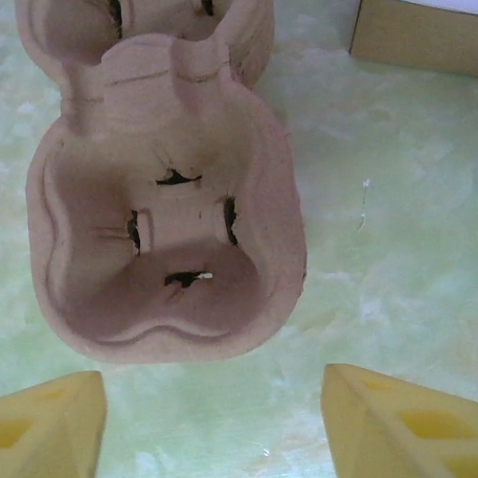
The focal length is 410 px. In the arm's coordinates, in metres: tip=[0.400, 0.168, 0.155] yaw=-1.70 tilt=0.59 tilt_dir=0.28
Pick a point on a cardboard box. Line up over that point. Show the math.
Cardboard box: pixel (471, 25)
Spot straight below the gripper: (249, 347)
Offset right in the picture ≈ 0.091 m
Offset up in the picture ≈ 0.125 m
Picture right, in the arm's axes = (cos(yaw), sin(yaw)) = (cos(-1.70), sin(-1.70)) = (-0.129, -0.992)
Picture up, in the arm's axes = (-sin(yaw), cos(yaw)) = (0.992, -0.129)
Move = offset right × picture right + offset up × picture up = 0.091 × (-0.129, -0.992) + 0.125 × (0.992, -0.129) = (0.112, -0.106) m
Target = tip + move = (0.400, 0.168) + (0.112, -0.106) = (0.512, 0.062) m
Length of the move = √(0.112² + (-0.106)²) = 0.154 m
Already lined up (within 0.02 m)? 0.154 ≥ 0.02, so no
